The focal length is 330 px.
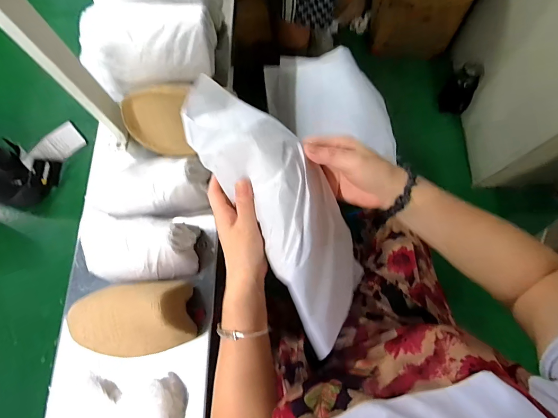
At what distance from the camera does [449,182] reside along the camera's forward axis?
1324mm

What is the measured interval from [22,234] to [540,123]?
1.449 meters

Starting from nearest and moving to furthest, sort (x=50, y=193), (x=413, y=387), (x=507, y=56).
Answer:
(x=413, y=387) < (x=50, y=193) < (x=507, y=56)

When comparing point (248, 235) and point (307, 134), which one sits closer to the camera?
point (248, 235)

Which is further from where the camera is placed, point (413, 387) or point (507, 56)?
point (507, 56)

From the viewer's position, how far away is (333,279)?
1.199 ft

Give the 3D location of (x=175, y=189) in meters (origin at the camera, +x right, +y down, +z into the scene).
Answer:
(-0.156, -0.029, 0.498)

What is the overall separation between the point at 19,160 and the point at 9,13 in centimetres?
27.0

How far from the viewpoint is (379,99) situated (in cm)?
92.9

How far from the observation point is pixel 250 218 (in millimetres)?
374

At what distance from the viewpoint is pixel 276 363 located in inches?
24.36

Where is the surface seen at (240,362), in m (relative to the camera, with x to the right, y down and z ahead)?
(-0.044, 0.179, 0.386)

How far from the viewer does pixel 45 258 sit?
581 mm

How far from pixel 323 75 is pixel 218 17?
39.5cm

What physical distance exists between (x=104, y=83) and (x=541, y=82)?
1210 millimetres

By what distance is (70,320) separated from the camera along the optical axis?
18.21 inches

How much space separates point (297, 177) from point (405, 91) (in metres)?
1.195

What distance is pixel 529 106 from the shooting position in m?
1.103

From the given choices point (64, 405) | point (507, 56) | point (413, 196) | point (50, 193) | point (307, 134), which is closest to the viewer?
point (413, 196)

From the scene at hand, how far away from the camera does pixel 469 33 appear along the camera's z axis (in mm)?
1217

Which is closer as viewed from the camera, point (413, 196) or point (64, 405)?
point (413, 196)

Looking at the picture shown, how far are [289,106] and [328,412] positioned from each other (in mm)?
730

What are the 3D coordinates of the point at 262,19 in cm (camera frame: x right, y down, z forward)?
(-6.3, -73.2, 127.6)
